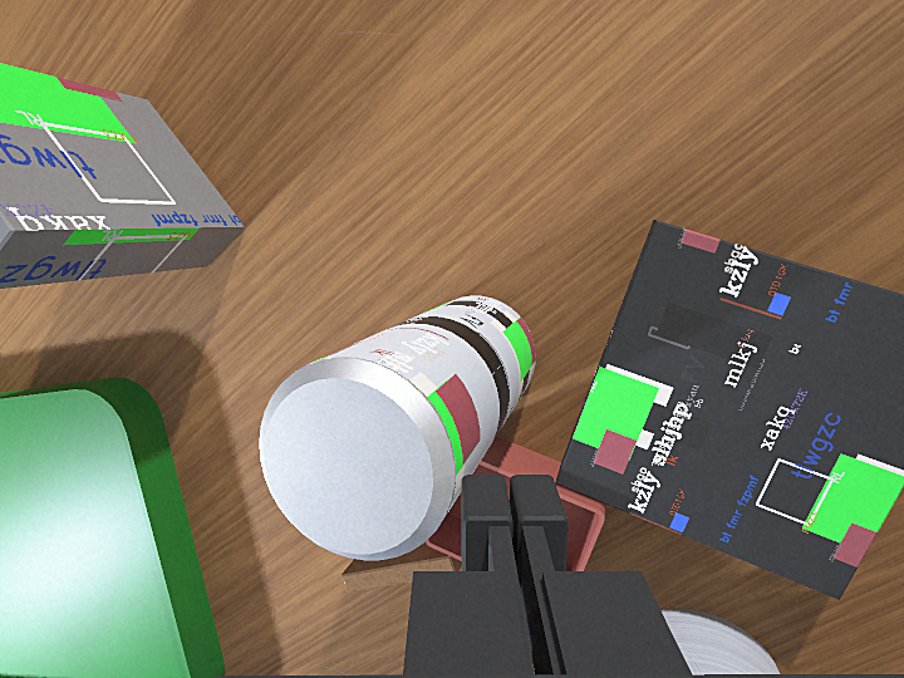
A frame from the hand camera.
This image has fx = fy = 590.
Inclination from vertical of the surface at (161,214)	0°
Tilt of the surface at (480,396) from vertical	0°
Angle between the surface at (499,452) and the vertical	0°
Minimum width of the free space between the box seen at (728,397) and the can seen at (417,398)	24 millimeters
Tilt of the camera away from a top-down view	20°
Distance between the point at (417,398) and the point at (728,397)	137 millimeters
